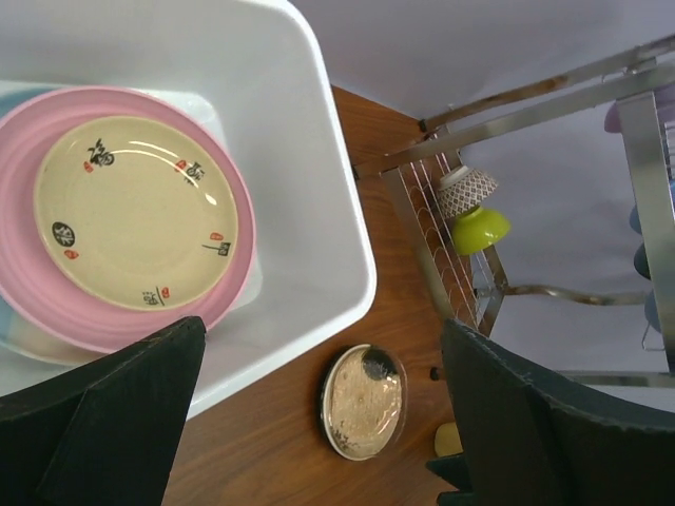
Query: which way should the tan plate at pixel (134, 202) move sideways to be horizontally centered in the image? pick one please.
A: right B: left
Result: A
Query: Up or down in the image: which way must the pink plate at pixel (34, 285) move to reach the tan plate at pixel (134, 202)?
A: down B: up
Result: B
Query: Would going 96 mm forward take the gripper's fingertips beyond the tan plate at pixel (134, 202)?
A: No B: Yes
Result: A
Query: To line up with the pink plate at pixel (34, 285), does the gripper go right or left?
A: left B: right
Result: A
